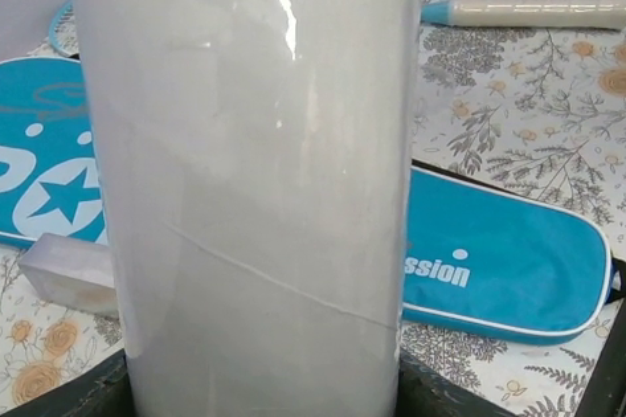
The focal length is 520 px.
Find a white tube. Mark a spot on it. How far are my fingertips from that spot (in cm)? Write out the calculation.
Where the fingertips would meet: at (266, 352), depth ≈ 14.9 cm
White tube: at (249, 82), depth ≈ 7.1 cm
Forward = object depth - fingertip depth = 7.1 - 14.9 = -7.8 cm
Right of the fingertips ≈ -0.1 cm
Down from the fingertips ≈ -4.7 cm
Distance = √(forward² + right² + down²) = √((-7.8)² + (-0.1)² + (-4.7)²) = 9.1 cm
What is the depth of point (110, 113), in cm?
8.0
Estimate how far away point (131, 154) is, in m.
0.08
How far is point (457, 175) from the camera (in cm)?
40.4
